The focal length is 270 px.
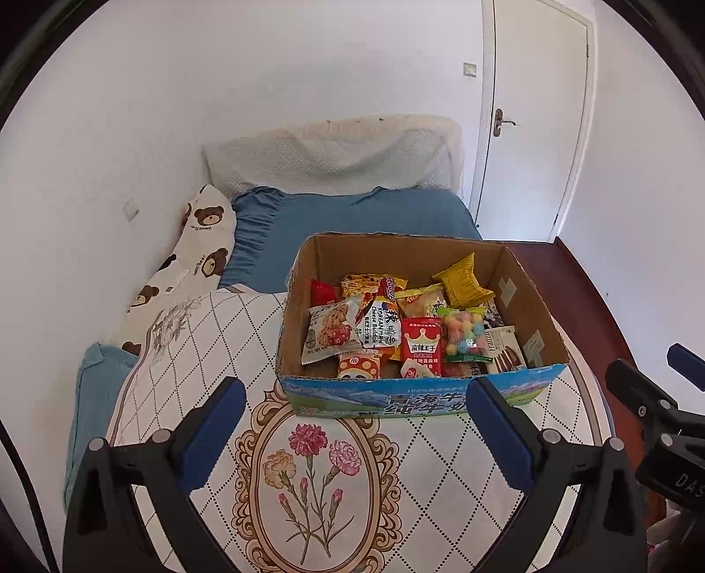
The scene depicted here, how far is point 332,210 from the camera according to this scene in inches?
54.54

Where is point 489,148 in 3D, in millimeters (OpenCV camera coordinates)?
(857, -976, 1389)

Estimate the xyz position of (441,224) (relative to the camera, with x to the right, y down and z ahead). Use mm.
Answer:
(410, -368, 1231)

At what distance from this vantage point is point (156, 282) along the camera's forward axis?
95.6cm

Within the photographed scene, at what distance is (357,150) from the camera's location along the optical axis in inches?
54.06

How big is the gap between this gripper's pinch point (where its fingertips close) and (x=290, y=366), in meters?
0.177

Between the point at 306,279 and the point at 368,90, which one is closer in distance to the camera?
the point at 306,279

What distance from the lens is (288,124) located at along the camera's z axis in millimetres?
1301

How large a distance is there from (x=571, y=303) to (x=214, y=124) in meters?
2.619

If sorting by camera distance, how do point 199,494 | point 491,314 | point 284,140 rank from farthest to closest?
point 284,140 > point 491,314 > point 199,494

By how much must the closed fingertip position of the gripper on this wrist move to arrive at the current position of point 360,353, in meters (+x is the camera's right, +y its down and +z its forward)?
(0.005, 0.031, 0.196)

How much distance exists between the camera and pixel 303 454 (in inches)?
11.53

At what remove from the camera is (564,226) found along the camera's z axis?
172.2 centimetres

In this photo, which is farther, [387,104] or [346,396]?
[387,104]

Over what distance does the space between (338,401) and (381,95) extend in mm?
1564

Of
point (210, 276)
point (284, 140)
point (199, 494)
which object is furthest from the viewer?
point (284, 140)

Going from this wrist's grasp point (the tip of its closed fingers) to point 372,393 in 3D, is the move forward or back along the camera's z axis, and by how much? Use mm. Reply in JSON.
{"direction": "forward", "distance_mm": 124}

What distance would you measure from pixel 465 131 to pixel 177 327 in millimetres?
1738

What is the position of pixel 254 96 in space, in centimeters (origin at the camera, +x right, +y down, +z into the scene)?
(-59.0, -117.1, 114.0)

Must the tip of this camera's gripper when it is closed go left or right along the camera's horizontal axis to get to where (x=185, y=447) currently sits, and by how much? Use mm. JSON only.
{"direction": "left", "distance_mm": 51}

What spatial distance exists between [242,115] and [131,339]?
1344 mm

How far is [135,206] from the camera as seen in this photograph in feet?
2.785

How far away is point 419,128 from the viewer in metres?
1.272

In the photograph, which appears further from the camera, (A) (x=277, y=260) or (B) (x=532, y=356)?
(A) (x=277, y=260)

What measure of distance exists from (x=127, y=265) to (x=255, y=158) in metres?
0.973

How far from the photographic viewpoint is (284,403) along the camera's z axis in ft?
1.083

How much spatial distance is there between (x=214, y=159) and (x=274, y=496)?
5.833 ft
